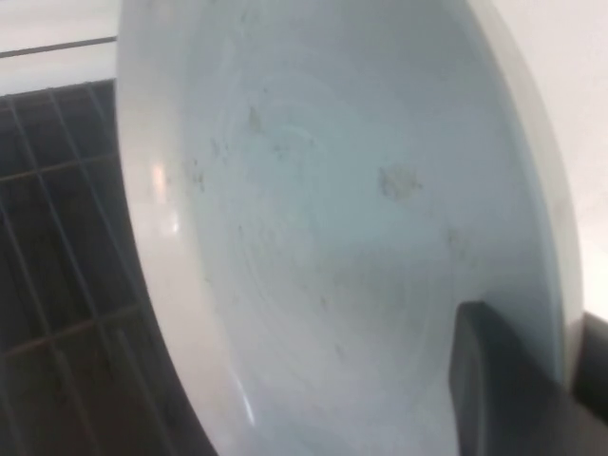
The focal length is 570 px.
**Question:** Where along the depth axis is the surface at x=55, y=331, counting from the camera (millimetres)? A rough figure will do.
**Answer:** Looks like 387 mm.

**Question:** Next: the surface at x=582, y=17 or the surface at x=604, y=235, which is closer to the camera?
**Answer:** The closer one is the surface at x=582, y=17.

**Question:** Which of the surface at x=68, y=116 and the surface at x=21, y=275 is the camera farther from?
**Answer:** The surface at x=68, y=116 is further.

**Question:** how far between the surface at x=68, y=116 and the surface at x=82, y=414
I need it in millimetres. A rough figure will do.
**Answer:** Approximately 242 mm.

